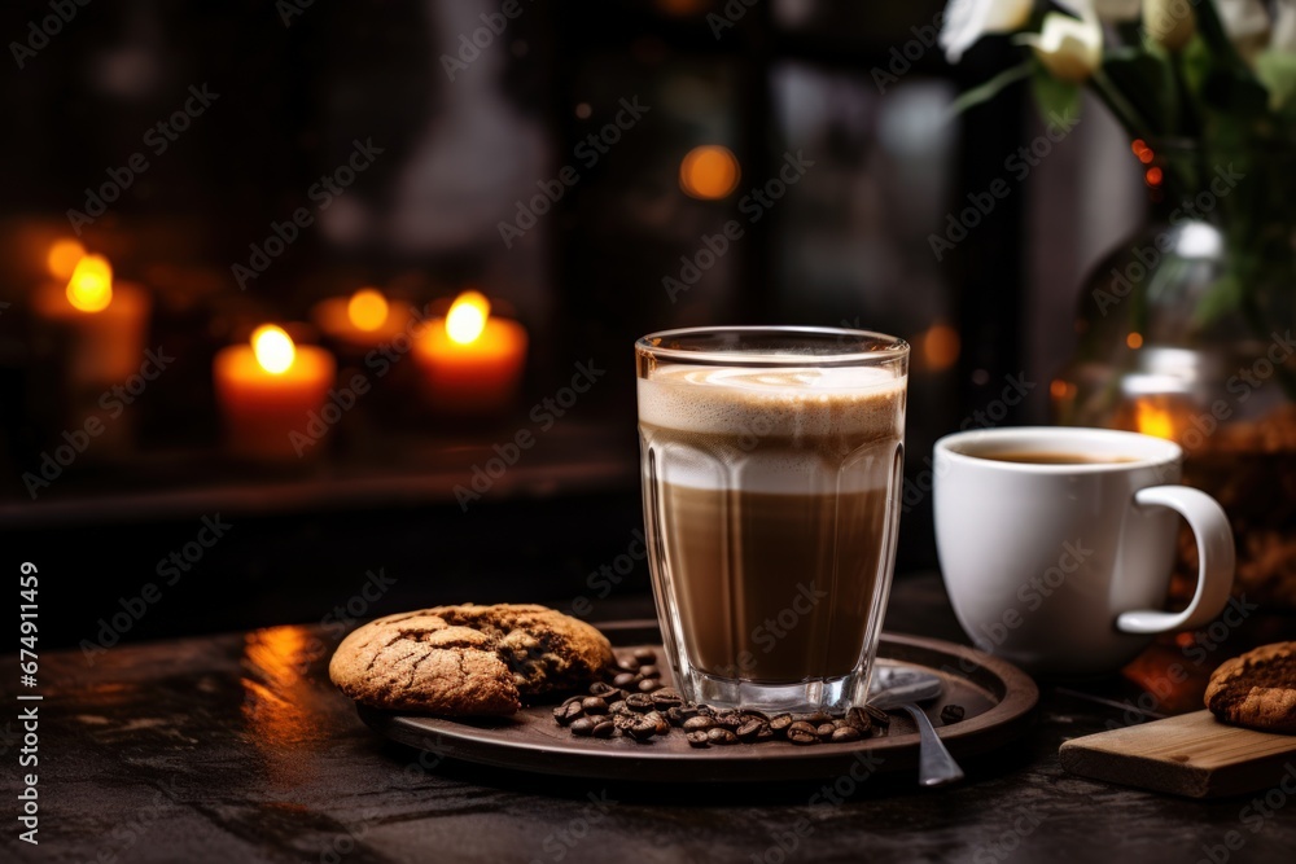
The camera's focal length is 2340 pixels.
How wide is the tall glass mug where the fingers would close on it, in cm?
8.1 cm
How wide is the white ceramic cup where the fingers would close on it, in cm?
8.7 cm
Along its longest axis, how long is the round wooden tray, in cm?
19.8 cm
Need the tall glass mug's length. (in cm)
12.3 cm
what length is the chocolate chip cookie at (467,658)
(in cm)
8.9 cm
